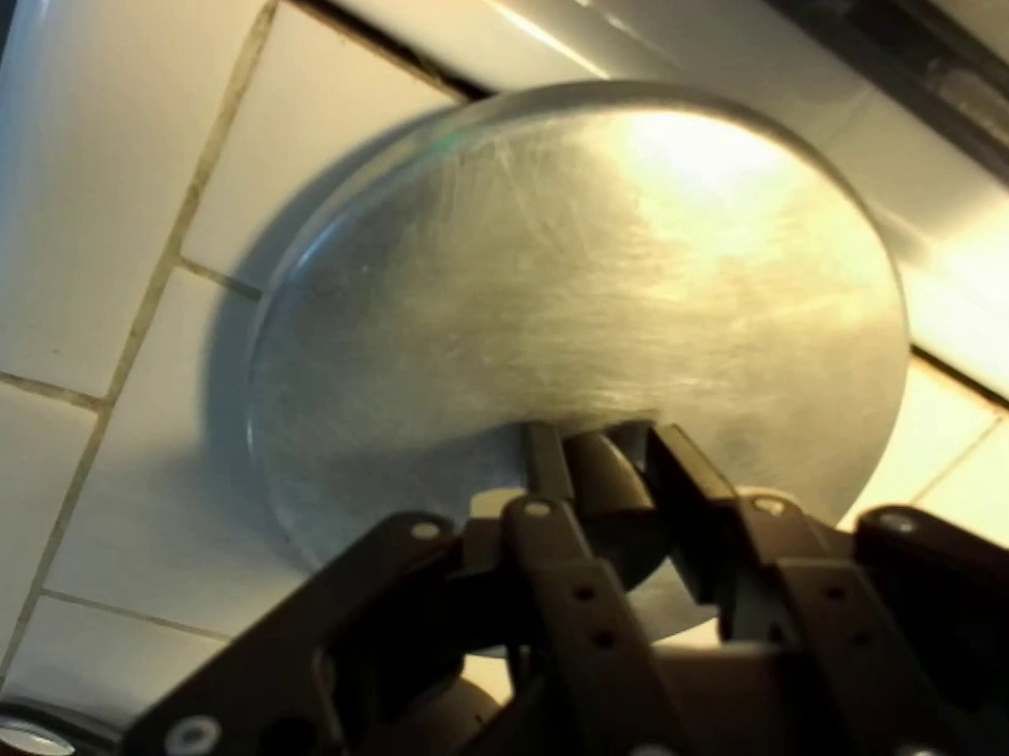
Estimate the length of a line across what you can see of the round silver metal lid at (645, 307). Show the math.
Physical size ≈ 13.3 cm
Edge pixels: (253, 340), (898, 287)
Size in pixels = √((898 − 253)² + (340 − 287)²) = 647 px
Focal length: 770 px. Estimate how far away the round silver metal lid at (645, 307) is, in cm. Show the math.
Distance = focal length × physical size ÷ size in pixels = 770 × 13.3 ÷ 647 = 15.8 cm
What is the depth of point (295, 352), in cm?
15.4
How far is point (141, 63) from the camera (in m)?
0.145
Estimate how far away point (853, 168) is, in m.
0.180
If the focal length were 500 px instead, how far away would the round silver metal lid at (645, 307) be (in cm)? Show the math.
Distance = focal length × physical size ÷ size in pixels = 500 × 13.3 ÷ 647 = 10.3 cm
